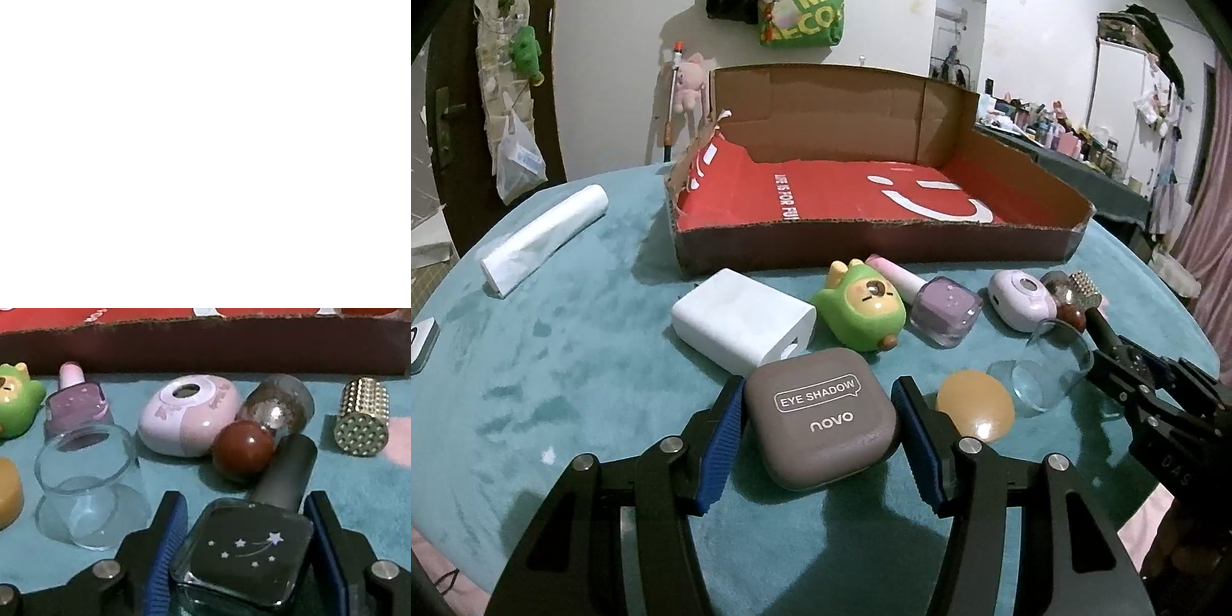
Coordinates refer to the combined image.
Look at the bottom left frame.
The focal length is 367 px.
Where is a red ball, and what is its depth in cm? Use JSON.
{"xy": [243, 451], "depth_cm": 14.0}
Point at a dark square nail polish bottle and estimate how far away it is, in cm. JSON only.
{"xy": [243, 561], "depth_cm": 8.7}
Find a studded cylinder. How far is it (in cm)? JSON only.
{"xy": [362, 424], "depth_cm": 15.2}
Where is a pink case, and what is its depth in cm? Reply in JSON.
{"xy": [186, 415], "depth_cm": 15.7}
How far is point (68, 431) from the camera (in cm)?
13.4
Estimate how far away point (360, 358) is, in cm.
21.0
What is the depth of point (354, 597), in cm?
6.8
